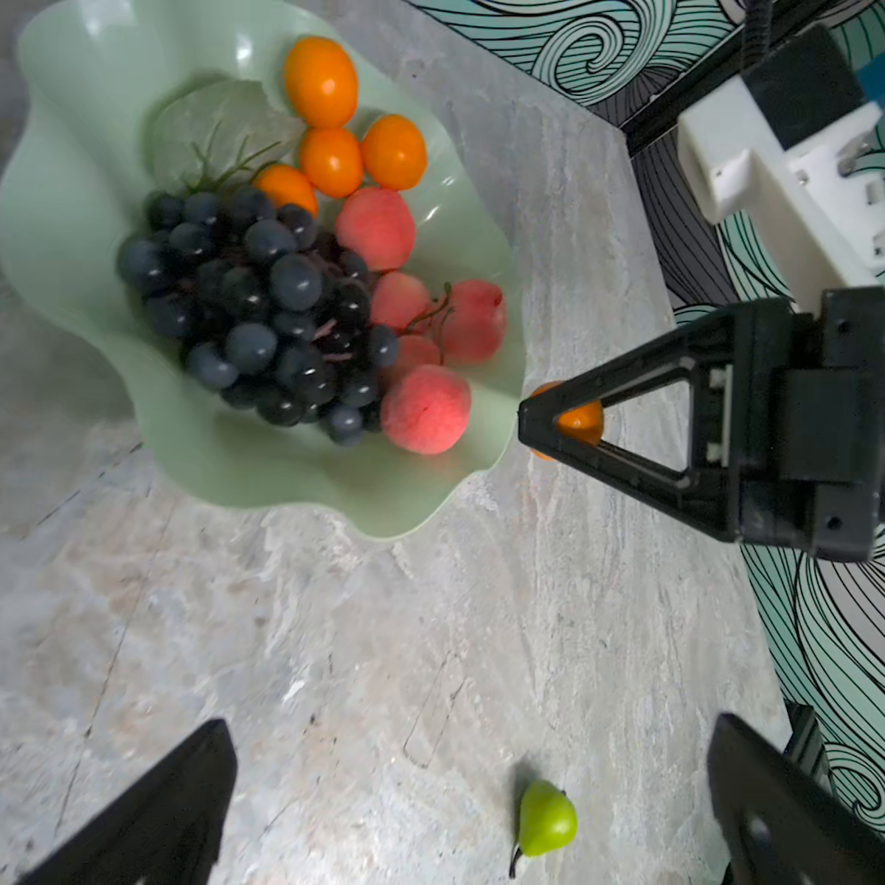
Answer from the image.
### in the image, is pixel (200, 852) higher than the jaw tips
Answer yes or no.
No.

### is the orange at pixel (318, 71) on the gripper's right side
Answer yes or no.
No.

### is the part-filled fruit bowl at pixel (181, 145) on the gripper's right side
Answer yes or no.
No.

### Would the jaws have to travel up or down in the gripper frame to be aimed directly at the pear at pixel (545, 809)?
Down.

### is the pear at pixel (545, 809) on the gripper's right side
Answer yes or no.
Yes.

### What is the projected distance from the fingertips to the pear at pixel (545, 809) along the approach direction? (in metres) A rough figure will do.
0.10 m.

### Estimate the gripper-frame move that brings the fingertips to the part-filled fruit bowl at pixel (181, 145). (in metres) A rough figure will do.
Left 0.12 m, up 0.10 m and forward 0.18 m.

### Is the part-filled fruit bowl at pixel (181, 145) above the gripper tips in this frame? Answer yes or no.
Yes.

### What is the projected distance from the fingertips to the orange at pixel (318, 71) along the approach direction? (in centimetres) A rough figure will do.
21 cm.

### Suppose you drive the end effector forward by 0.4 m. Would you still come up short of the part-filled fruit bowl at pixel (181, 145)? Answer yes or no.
No.

